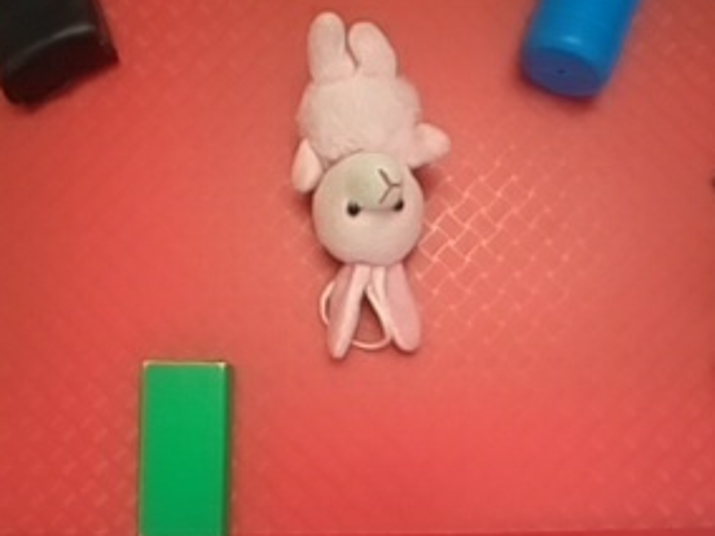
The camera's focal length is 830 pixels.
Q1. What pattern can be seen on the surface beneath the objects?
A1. It has a woven-looking, crisscross pattern that catches the light.

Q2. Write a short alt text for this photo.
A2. A plush bunny lies upside down on a red surface, with a green block and parts of blue and black objects around it.

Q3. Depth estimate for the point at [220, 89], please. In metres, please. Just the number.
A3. 0.315

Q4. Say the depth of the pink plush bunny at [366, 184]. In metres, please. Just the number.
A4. 0.286

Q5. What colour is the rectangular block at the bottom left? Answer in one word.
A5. Green

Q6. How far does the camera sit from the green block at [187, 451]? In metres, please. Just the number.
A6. 0.281

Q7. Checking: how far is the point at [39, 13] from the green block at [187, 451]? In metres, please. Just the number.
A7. 0.167

